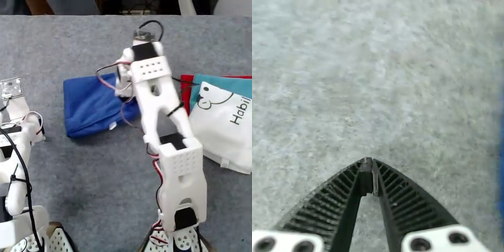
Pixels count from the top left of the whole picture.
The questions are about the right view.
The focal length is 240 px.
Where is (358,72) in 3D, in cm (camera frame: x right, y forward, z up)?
(-1.1, 14.0, 3.1)

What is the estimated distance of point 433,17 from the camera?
0.143 metres

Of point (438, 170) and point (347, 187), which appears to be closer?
point (347, 187)

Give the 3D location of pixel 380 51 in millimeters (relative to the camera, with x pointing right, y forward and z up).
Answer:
(2, 141, 44)

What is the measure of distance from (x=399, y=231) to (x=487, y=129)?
8.9 cm

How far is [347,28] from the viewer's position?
14.2 centimetres

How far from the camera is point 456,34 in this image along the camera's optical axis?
0.143m

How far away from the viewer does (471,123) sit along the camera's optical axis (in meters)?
0.139

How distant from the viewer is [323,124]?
13.7 centimetres

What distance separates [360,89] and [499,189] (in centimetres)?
9.9

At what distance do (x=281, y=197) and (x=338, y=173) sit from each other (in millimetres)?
45

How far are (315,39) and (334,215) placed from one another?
0.332ft

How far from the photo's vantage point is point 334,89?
138 mm

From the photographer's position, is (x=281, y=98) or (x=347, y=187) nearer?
(x=347, y=187)

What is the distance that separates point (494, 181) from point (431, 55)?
0.082m

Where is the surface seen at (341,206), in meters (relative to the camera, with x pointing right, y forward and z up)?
(-0.014, 0.091, -0.030)

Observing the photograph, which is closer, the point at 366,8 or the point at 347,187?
the point at 347,187

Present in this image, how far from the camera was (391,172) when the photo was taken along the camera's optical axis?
0.369 feet

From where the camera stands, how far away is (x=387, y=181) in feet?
0.349

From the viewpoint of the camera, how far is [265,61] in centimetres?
14.0
